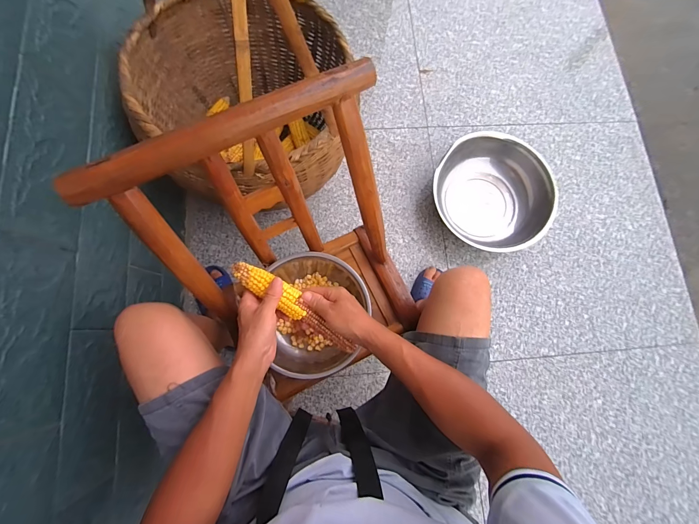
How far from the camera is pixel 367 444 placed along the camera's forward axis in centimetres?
46.4

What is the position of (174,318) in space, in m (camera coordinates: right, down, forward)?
(-0.260, 0.084, 0.466)

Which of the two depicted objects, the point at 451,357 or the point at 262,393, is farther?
the point at 262,393

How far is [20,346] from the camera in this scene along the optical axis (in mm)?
431

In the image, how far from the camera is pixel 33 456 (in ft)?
1.43

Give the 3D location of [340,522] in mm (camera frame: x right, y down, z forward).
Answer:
(-9, 282, 338)

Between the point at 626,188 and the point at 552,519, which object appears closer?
the point at 552,519

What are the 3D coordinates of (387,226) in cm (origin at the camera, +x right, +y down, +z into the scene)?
(12.4, -11.6, 101.9)

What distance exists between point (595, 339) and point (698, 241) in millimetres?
665

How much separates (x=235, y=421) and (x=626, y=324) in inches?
46.91

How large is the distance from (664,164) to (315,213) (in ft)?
4.64

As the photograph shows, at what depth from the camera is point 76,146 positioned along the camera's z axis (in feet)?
1.85

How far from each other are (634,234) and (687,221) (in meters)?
0.36

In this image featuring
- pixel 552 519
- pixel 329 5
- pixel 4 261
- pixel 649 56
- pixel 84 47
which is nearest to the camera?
pixel 552 519

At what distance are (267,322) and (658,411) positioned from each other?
1.21m

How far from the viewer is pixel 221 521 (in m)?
0.42

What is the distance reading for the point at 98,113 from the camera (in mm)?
633

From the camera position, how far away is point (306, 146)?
639mm

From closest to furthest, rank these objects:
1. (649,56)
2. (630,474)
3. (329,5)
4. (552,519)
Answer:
(552,519), (630,474), (329,5), (649,56)

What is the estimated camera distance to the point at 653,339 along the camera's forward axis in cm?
99.9

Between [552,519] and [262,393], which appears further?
[262,393]

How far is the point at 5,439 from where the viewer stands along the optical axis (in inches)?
15.86

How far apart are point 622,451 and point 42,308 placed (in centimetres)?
140.6
